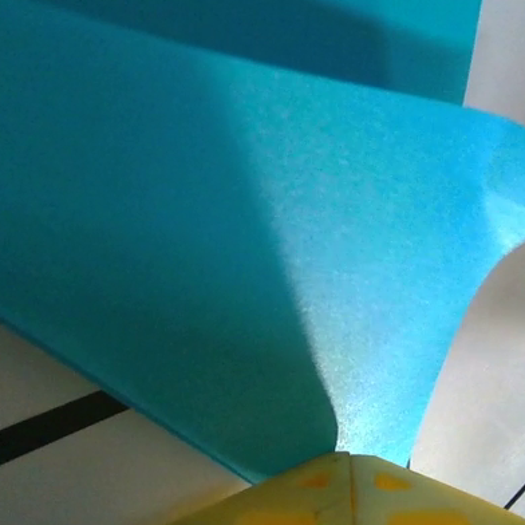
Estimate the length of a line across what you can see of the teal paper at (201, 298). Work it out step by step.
Physical span: about 4.6 cm
Endpoints: (169, 428), (261, 64)
Apparent span = sqrt((261 - 169)^2 + (428 - 64)^2) = 375 px
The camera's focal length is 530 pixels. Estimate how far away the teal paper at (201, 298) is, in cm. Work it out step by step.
Depth = focal length * physical span / apparent span = 530 * 4.6 / 375 = 6.5 cm
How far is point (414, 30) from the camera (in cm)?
8.1
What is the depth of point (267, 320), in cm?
7.3
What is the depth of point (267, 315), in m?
0.07
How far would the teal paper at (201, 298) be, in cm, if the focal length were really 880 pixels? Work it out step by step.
Depth = focal length * physical span / apparent span = 880 * 4.6 / 375 = 10.8 cm
